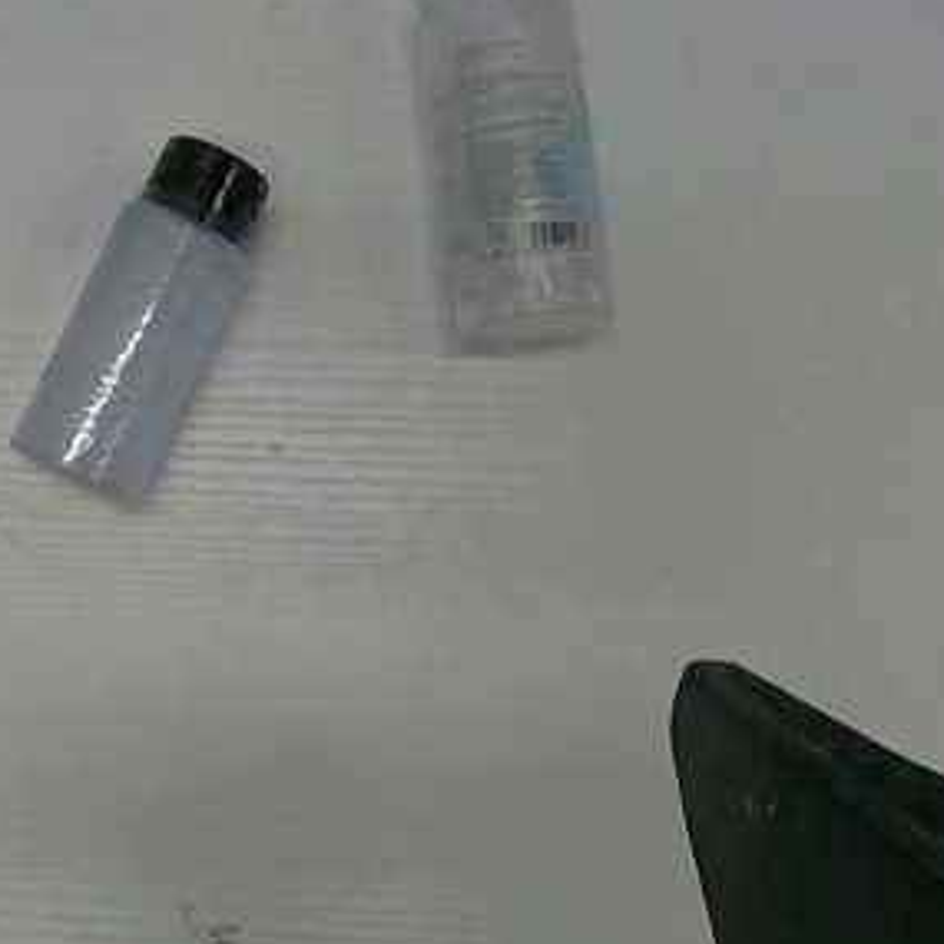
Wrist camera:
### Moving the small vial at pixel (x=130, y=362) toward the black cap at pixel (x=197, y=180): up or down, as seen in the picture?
up

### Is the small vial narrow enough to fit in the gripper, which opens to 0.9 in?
no

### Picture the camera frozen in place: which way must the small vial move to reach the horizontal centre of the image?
right

